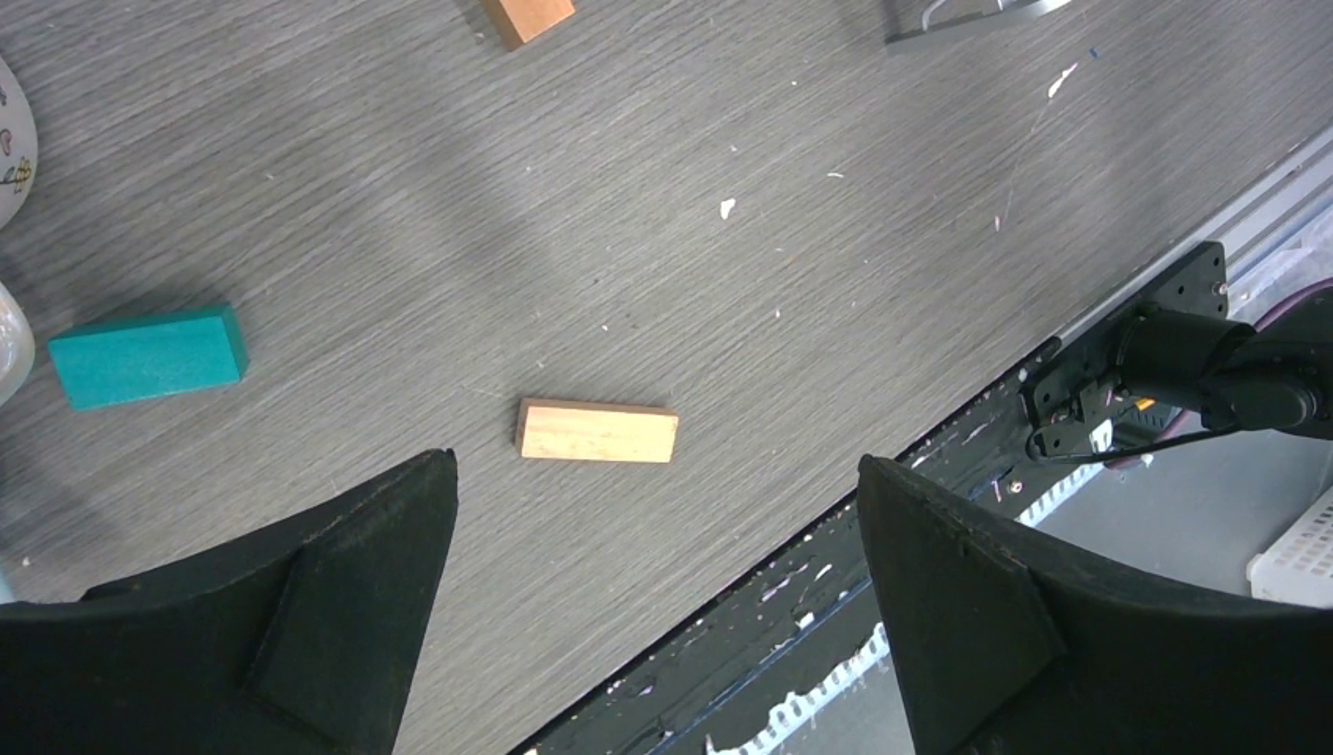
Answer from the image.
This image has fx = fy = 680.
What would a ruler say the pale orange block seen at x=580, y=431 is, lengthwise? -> 7.6 centimetres
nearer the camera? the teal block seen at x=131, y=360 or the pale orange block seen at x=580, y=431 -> the teal block
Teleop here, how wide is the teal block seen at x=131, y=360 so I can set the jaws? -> 2.7 centimetres
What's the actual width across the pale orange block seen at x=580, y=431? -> 2.6 centimetres
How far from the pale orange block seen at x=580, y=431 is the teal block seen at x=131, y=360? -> 16.8 centimetres
